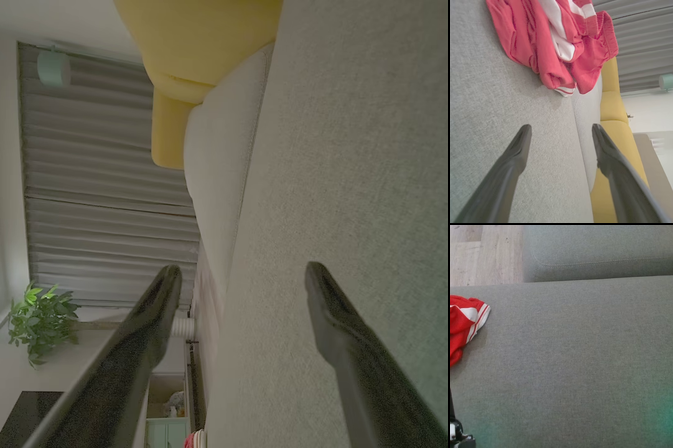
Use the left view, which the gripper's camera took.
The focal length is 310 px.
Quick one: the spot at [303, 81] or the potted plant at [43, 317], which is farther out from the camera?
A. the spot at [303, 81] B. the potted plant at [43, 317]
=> B.
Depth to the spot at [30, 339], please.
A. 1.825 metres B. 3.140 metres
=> B.
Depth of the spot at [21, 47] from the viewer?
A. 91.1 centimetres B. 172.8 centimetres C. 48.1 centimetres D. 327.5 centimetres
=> D.
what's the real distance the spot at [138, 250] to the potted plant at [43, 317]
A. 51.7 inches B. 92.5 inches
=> A.
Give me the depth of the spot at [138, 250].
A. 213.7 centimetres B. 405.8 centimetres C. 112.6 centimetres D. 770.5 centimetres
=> B.
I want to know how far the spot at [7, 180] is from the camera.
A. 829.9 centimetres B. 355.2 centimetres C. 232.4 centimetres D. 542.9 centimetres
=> B.
